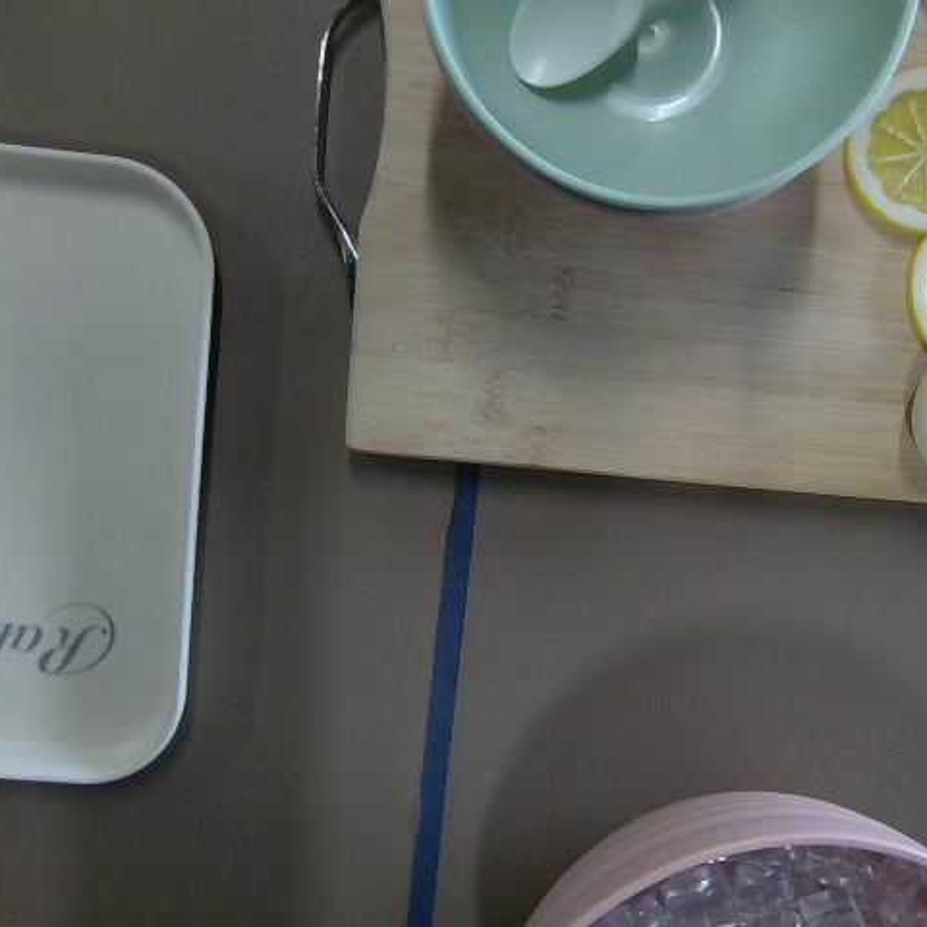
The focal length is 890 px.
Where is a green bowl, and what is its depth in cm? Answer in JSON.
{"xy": [729, 95], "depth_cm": 28.9}
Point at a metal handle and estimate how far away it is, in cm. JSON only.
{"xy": [338, 226], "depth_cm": 31.4}
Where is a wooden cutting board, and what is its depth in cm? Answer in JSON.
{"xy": [541, 327], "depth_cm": 31.7}
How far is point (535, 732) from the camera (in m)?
0.342
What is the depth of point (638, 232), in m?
0.317
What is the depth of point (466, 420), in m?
0.318
